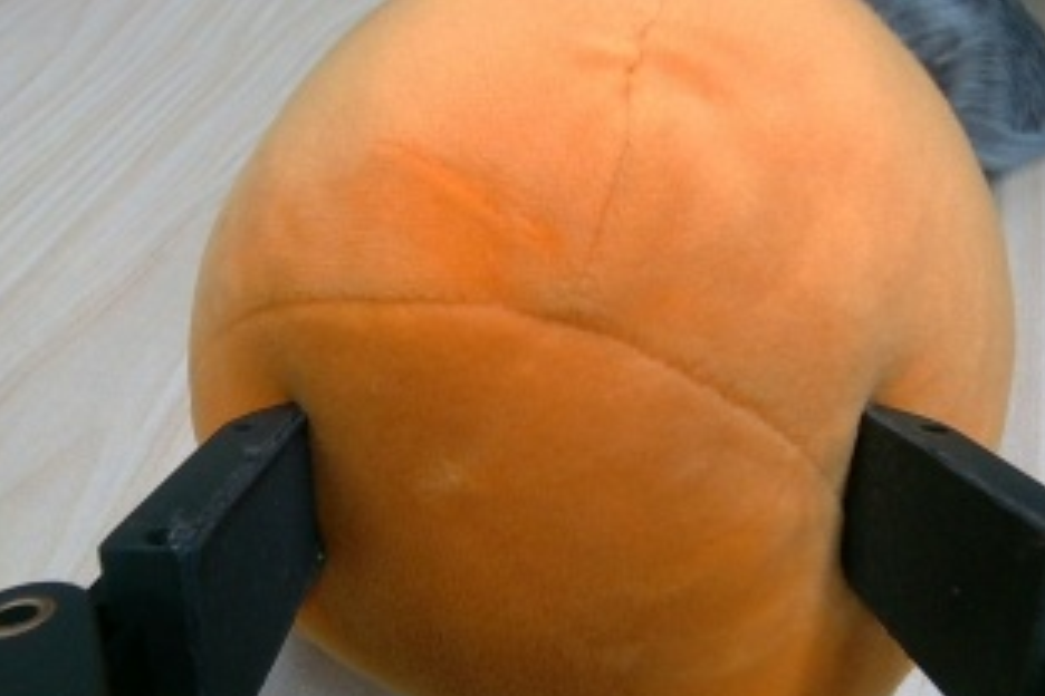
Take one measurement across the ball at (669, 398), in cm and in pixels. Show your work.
Actual span ≈ 11.2 cm
Endpoints: (192, 398), (1006, 398)
Span in the image = 1006 - 192 = 814 px
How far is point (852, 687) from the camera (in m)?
0.089
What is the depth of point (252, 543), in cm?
7.3
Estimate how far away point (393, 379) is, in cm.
8.1
